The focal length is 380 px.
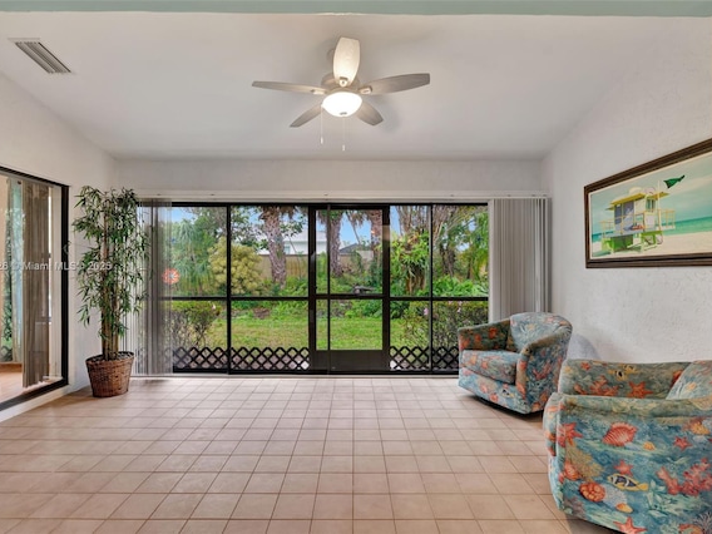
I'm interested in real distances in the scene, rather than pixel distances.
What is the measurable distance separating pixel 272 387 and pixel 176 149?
8.93 feet

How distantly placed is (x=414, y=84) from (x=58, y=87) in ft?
8.97

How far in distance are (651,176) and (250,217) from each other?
3807mm

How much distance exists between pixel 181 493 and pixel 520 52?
341 centimetres

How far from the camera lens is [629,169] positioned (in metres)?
2.87

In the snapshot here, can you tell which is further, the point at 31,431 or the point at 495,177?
the point at 495,177

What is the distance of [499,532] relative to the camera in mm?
1854

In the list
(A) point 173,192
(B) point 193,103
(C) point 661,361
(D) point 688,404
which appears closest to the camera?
(D) point 688,404

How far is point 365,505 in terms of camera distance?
6.69ft

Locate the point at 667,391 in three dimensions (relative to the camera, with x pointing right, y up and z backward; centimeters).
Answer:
(172, -69, -213)

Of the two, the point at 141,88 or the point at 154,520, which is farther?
the point at 141,88

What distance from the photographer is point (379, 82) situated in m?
2.33

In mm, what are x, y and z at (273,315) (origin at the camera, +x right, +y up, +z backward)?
(-983, -578, -4592)

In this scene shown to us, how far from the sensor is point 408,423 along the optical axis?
313cm

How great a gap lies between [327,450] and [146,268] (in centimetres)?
296

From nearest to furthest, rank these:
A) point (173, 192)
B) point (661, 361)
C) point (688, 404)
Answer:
point (688, 404), point (661, 361), point (173, 192)

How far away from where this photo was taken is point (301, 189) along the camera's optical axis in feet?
14.3

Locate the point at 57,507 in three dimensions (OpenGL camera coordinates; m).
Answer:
(-1.60, -1.28, -2.04)

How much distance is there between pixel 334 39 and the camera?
2.38 metres

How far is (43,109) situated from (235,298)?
249cm

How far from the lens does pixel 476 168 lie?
4412 millimetres

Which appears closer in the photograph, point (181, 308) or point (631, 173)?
point (631, 173)

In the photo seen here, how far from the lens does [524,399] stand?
315cm
